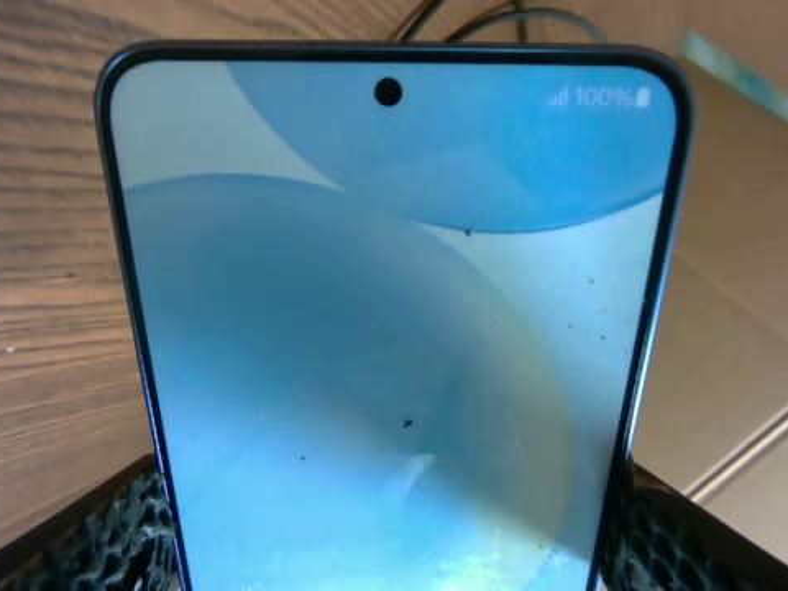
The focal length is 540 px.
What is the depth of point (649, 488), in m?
0.08
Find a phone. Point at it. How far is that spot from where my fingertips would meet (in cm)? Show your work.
Where the fingertips would meet: at (393, 484), depth: about 9.5 cm
Phone: at (389, 361), depth: about 7.6 cm
Forward = object depth - fingertip depth = 7.6 - 9.5 = -1.9 cm
Right of the fingertips: about 0.0 cm
Down from the fingertips: about -2.4 cm
Total distance = sqrt(forward^2 + right^2 + down^2) = sqrt((-1.9)^2 + 0.0^2 + (-2.4)^2) = 3.1 cm
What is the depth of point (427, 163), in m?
0.07
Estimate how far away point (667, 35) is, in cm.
62.5
